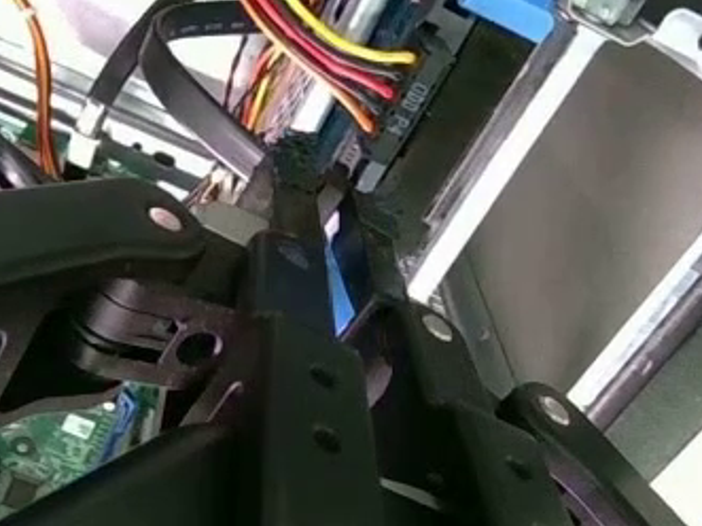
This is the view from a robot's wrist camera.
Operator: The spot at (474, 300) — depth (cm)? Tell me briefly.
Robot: Approximately 30.5 cm.
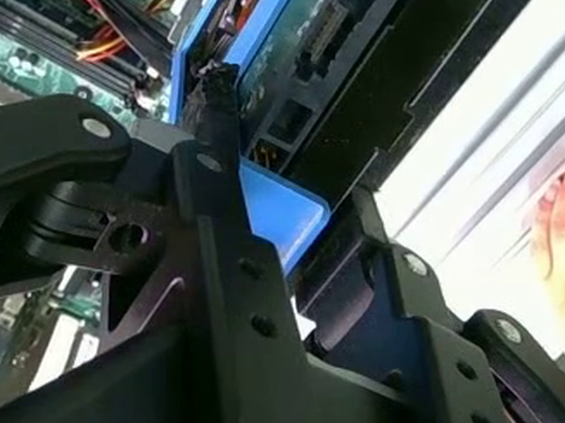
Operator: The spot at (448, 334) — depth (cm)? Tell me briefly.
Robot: Approximately 10.2 cm.
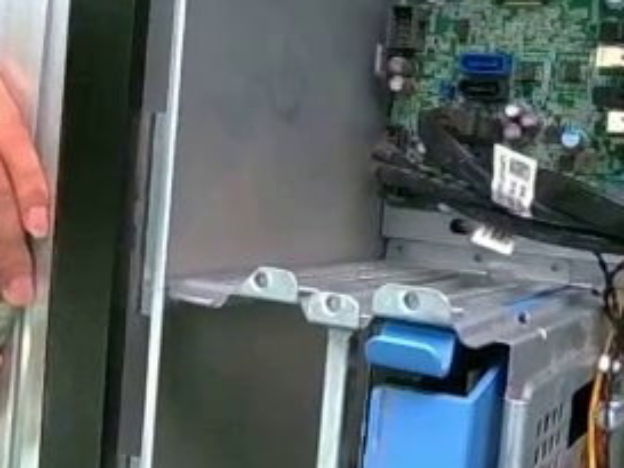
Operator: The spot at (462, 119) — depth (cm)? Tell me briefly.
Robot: Approximately 29.0 cm.
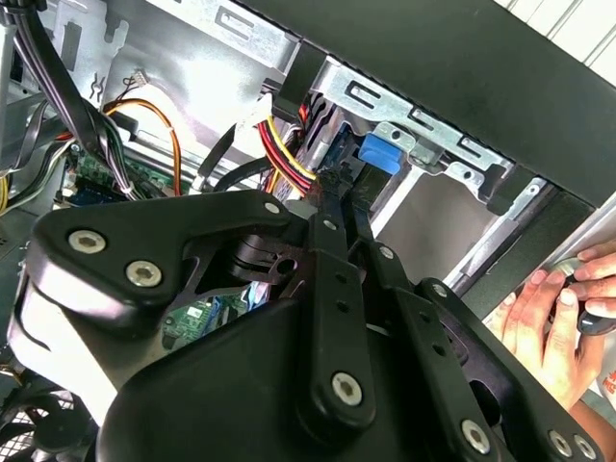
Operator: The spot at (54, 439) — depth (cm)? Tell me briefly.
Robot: Approximately 31.9 cm.
